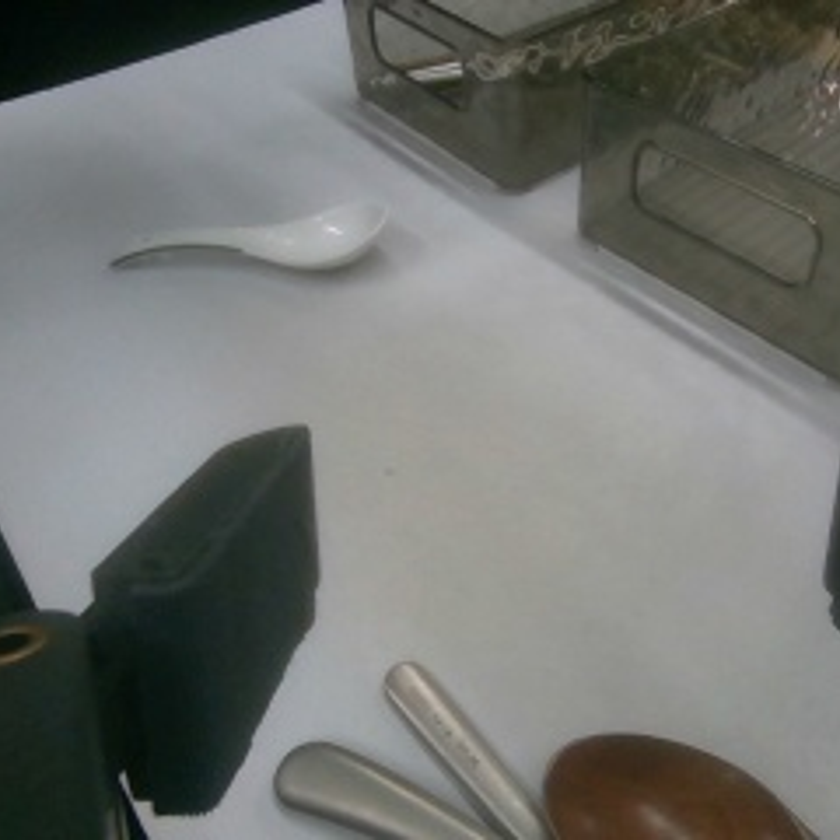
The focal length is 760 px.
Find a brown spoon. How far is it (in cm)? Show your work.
Location: (635, 785)
Endpoints: (547, 787), (761, 787)
Apparent span = 761 - 547 = 214 px
Actual span ≈ 5.3 cm
Distance from the camera = focal length · actual span / apparent span = 760 · 5.3 / 214 = 18.8 cm
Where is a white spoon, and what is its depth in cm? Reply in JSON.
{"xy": [316, 243], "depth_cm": 35.3}
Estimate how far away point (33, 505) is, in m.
0.270
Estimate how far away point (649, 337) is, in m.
0.316
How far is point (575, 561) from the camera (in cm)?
24.9
